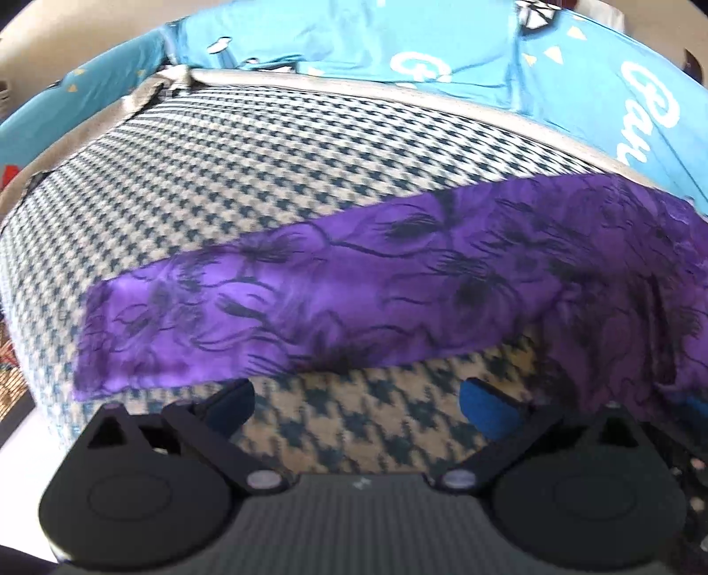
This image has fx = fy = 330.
Which lies at the greater depth: the houndstooth cover @ <265, 155> or the point at <530, 287>?
Answer:
The farther one is the houndstooth cover @ <265, 155>.
Of the point at <595, 176> and the purple floral garment @ <354, 288>, is the latter farther from the camera?
Answer:
no
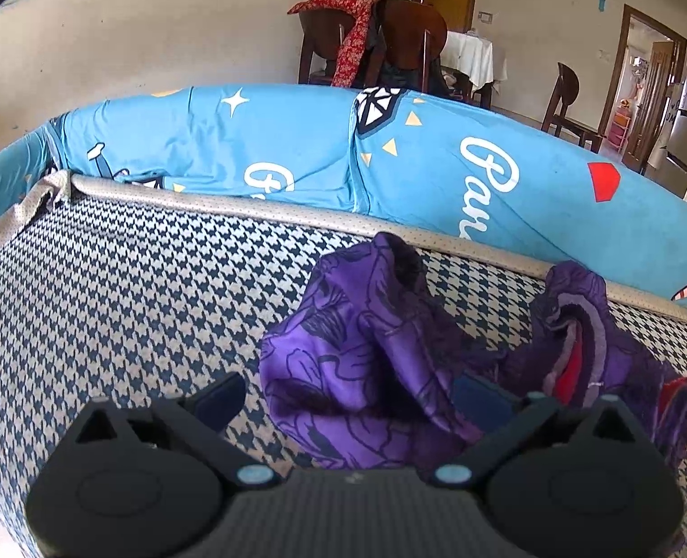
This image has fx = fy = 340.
Which lies at the greater depth: the houndstooth sofa seat @ <135, 301> or the blue printed cushion @ <266, 148>?
Answer:
The farther one is the blue printed cushion.
Of the point at <359, 339> and the point at <411, 119>, is the latter farther from the camera?
Answer:
yes
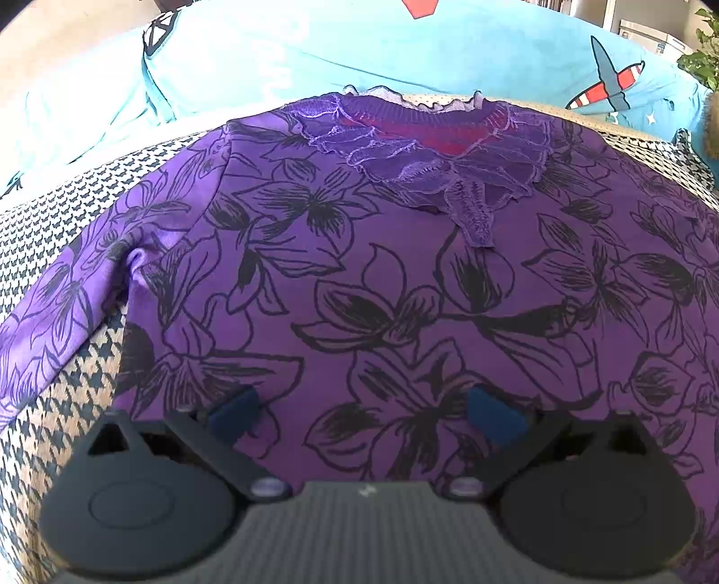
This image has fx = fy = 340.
Which lies at the greater depth: the point at <556, 254> or the point at <194, 372>?
Answer:
The farther one is the point at <556, 254>.
Of the point at <345, 242> and the point at <147, 165>, is the latter farther from the camera?
Answer:
yes
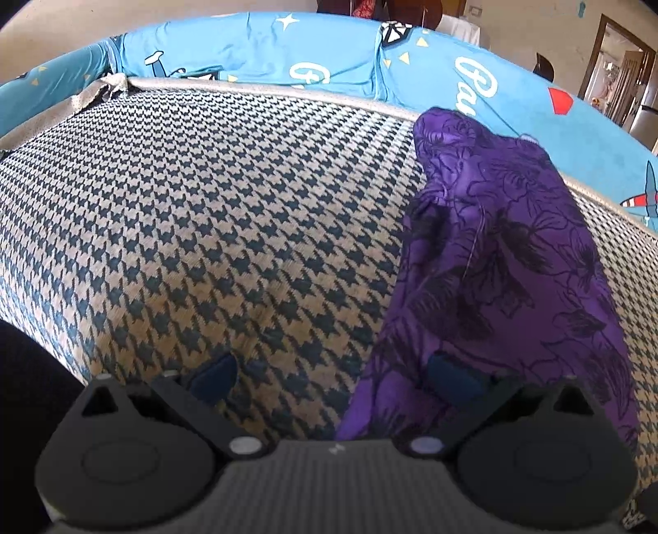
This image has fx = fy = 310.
Which lies at the greater depth: the bright blue printed sheet @ <255, 49> or the purple cloth @ <494, 255>?
Answer:
The farther one is the bright blue printed sheet.
Of the point at <548, 349> and the wide cushion @ <185, 214>, is the latter farther from the camera?
Answer:
yes
